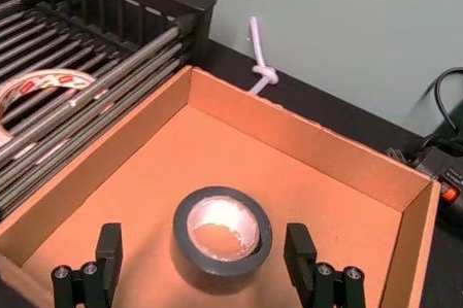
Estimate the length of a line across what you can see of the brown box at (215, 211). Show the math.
True size ≈ 21.8 cm
Edges: (50, 180), (428, 251)
Apparent size = √((428 − 50)² + (251 − 180)²) = 385 px
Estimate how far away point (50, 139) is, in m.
0.230
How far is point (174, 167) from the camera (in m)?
0.304
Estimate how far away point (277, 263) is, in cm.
25.4
